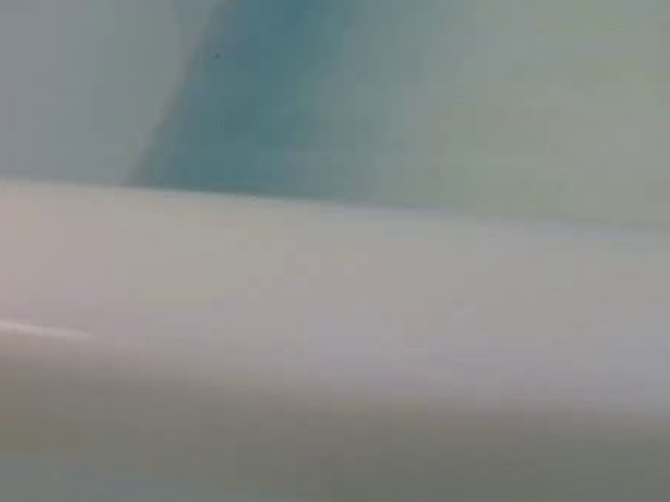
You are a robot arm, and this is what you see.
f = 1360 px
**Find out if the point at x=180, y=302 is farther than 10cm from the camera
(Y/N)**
Y

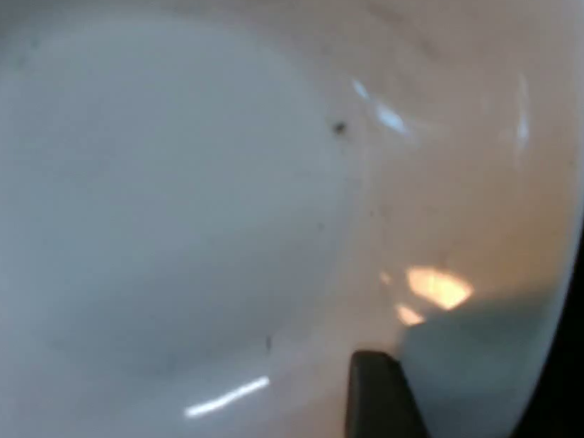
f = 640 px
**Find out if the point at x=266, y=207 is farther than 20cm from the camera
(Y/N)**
N

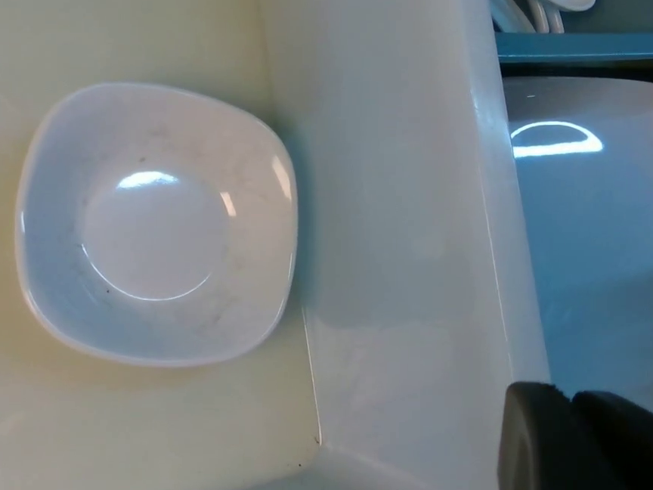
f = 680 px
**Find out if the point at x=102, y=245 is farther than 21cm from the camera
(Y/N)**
Y

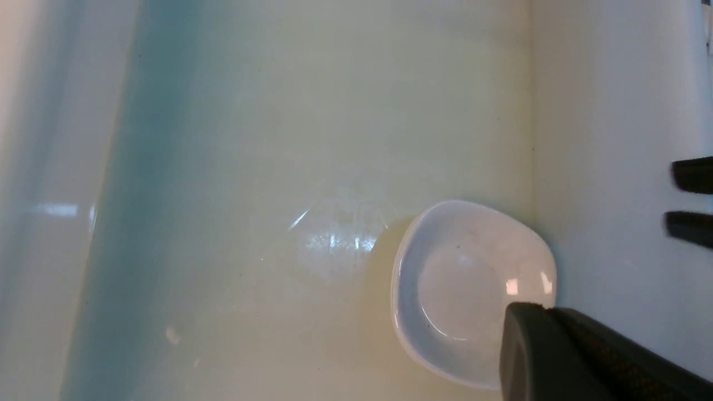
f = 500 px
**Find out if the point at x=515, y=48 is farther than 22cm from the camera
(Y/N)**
Y

